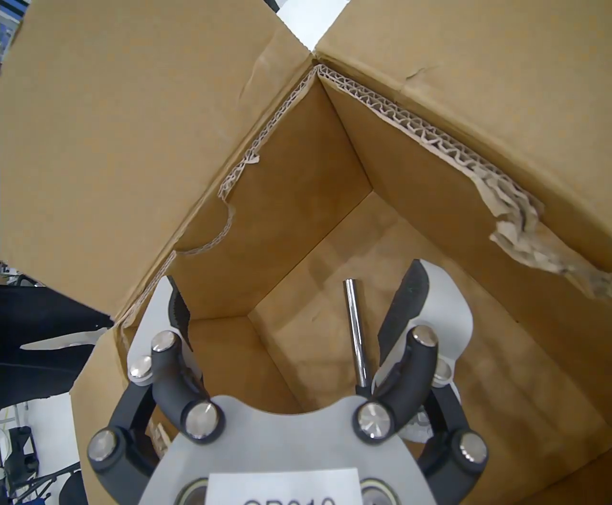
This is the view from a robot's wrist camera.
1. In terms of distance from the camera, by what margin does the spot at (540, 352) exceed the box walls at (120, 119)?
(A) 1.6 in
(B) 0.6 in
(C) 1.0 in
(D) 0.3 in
A
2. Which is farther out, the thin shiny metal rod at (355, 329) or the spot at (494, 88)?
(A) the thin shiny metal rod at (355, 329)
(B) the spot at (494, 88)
A
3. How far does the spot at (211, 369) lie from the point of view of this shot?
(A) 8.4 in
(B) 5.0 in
A
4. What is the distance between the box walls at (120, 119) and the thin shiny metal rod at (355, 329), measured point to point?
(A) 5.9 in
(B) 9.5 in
B
